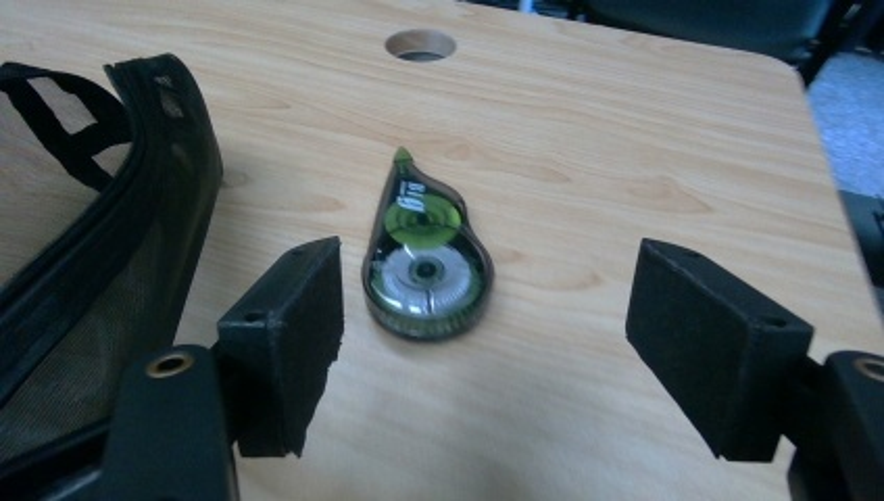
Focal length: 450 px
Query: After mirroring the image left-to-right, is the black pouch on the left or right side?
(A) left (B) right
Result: B
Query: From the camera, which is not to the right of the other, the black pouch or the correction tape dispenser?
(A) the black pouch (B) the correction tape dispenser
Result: A
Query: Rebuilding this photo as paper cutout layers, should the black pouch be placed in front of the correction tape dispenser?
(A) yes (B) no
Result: A
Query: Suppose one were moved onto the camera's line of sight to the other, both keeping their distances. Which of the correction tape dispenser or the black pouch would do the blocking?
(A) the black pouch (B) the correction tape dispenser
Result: A
